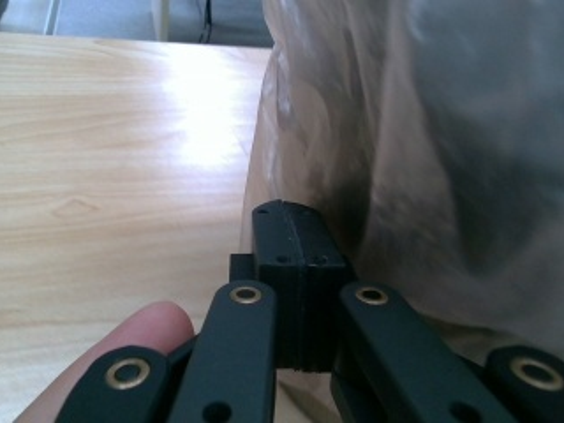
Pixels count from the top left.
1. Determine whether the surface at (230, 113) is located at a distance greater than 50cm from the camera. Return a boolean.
false
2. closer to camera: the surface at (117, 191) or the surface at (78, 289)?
the surface at (78, 289)
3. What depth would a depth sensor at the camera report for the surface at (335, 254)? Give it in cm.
8.7cm
